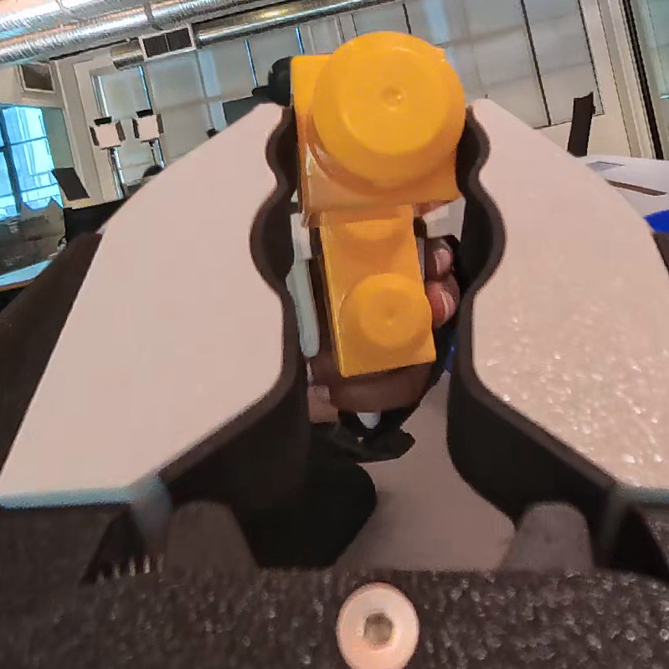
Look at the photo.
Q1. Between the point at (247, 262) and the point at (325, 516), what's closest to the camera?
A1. The point at (247, 262).

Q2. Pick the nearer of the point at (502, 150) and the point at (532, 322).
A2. The point at (532, 322).

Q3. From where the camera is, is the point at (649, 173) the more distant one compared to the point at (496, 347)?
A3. Yes.

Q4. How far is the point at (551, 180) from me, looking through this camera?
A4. Approx. 9.9 cm.

